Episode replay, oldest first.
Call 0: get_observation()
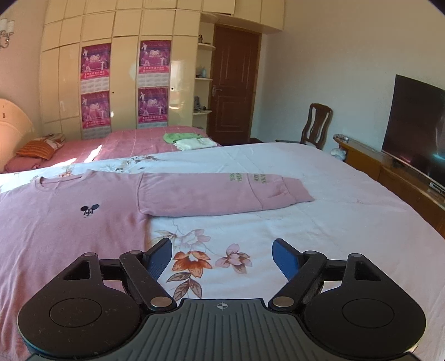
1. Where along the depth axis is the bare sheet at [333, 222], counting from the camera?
0.34 meters
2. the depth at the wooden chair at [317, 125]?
2.20 meters
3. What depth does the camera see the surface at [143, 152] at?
1.29 meters
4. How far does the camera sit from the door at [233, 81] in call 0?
2.88 meters
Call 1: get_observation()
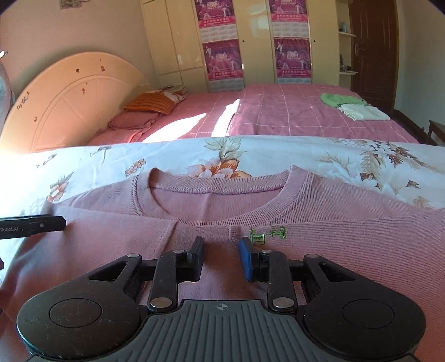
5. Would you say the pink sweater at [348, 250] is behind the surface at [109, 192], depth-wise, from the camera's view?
no
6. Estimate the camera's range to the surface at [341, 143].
0.26 meters
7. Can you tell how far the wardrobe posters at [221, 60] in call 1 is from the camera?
1.90 meters
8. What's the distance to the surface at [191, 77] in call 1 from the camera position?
2.07 meters
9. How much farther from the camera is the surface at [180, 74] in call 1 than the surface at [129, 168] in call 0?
1.57 meters
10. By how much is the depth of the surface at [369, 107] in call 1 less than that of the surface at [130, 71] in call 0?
0.99 meters
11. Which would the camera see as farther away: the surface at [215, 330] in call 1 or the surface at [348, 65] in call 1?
the surface at [348, 65] in call 1
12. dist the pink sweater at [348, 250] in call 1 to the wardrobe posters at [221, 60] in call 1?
2.29 meters
